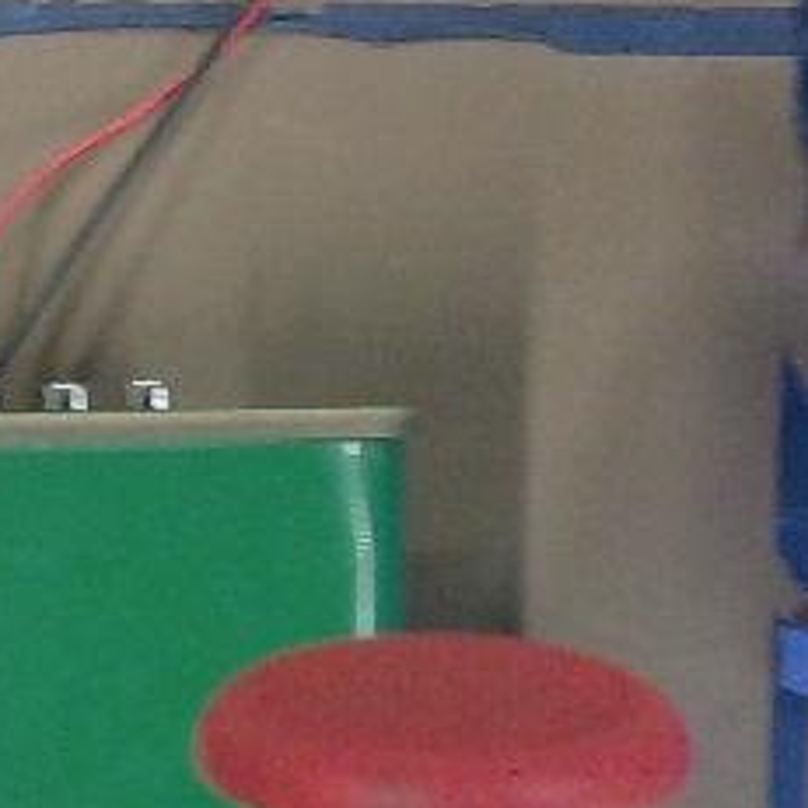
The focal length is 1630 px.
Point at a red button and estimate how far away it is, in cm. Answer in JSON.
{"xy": [445, 764], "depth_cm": 12.9}
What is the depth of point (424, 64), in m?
0.339
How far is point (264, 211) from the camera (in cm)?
34.0
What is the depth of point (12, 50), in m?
0.330
